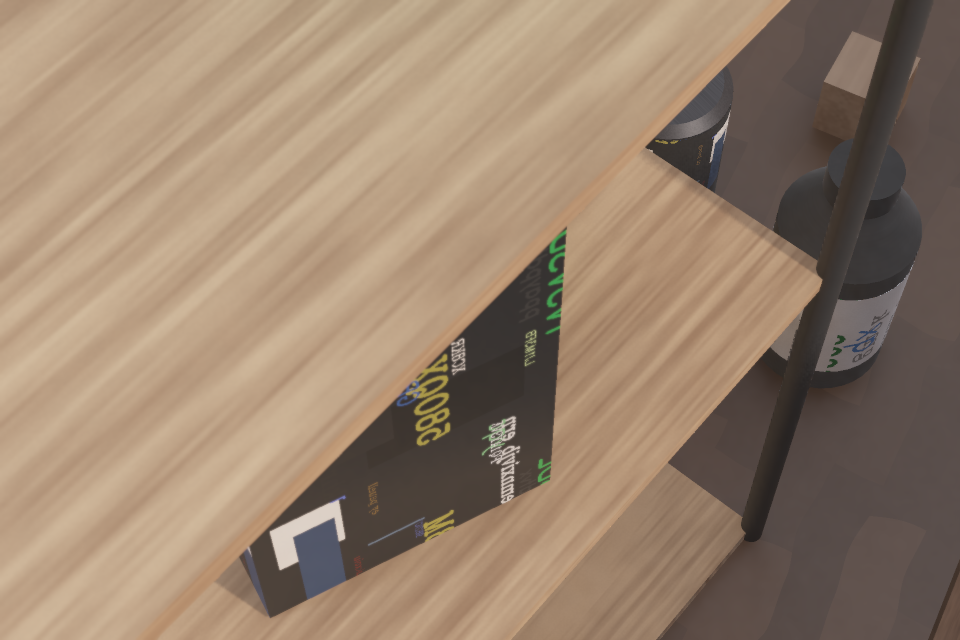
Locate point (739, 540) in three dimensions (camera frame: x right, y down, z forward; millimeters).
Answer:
(107, 91, 725)

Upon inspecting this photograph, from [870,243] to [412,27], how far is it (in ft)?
1.218

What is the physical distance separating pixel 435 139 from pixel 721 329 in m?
0.225

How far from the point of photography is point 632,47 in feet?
1.165

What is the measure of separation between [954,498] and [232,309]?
1.611ft

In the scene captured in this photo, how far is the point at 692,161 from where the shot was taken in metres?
0.694

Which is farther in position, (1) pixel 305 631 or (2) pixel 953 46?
(2) pixel 953 46

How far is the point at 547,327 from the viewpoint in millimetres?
441

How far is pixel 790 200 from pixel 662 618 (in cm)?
17.6

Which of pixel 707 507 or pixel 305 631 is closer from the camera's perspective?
pixel 305 631

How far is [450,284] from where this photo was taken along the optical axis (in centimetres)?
32.6

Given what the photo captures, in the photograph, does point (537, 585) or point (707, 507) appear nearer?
point (537, 585)

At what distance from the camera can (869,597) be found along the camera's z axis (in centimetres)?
71.9

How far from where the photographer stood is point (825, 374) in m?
0.758

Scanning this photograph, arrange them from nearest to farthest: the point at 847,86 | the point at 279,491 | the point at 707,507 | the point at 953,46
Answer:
the point at 279,491
the point at 707,507
the point at 847,86
the point at 953,46

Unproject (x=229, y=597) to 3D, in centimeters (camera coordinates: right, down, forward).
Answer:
(-7.2, 8.0, 50.4)

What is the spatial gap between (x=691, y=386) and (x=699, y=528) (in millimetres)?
202

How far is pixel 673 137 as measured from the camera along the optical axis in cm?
67.7

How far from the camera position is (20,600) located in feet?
0.965

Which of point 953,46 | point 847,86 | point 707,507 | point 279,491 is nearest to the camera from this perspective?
point 279,491

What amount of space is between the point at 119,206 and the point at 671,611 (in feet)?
1.392

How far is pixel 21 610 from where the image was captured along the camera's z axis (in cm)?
29.3

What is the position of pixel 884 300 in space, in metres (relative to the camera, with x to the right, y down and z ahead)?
(0.164, -0.008, 0.713)
